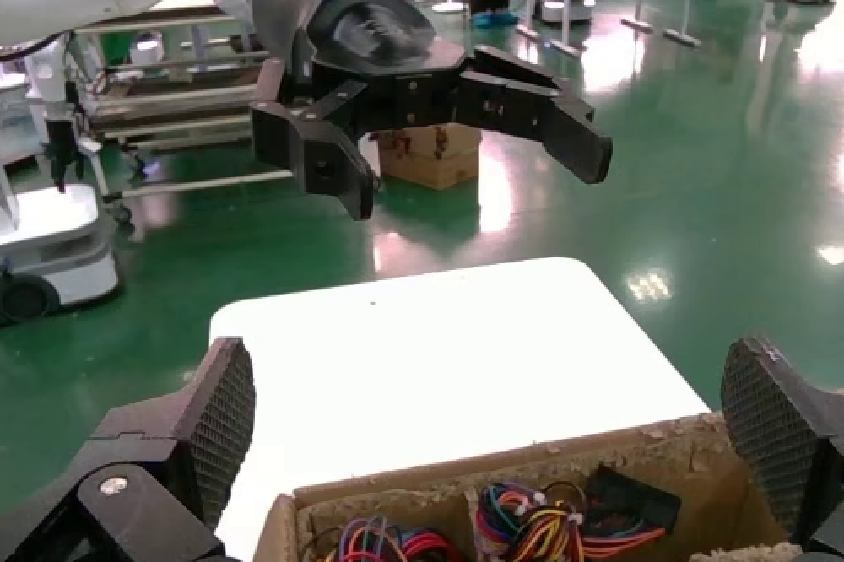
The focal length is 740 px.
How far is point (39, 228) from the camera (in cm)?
214.4
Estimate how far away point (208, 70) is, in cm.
314.2
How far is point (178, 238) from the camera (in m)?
2.802
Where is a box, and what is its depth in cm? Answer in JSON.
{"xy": [429, 157], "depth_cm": 301.4}
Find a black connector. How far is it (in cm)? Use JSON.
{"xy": [618, 495], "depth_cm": 41.6}
